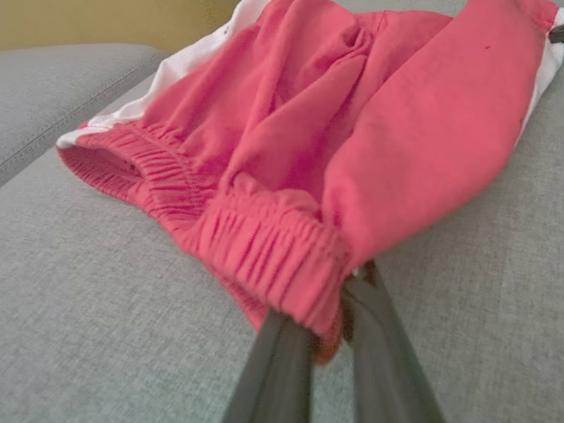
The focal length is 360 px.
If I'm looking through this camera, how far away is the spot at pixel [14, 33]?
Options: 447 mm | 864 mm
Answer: 864 mm
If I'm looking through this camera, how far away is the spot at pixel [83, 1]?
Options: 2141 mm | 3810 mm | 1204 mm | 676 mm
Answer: 676 mm
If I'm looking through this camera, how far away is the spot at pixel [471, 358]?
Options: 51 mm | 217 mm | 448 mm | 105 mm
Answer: 105 mm
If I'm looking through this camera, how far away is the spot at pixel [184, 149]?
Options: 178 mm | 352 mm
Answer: 178 mm
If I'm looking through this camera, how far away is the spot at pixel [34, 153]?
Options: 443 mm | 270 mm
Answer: 443 mm
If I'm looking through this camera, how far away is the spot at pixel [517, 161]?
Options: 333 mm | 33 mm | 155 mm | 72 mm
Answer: 155 mm
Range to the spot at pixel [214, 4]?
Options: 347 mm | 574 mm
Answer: 574 mm
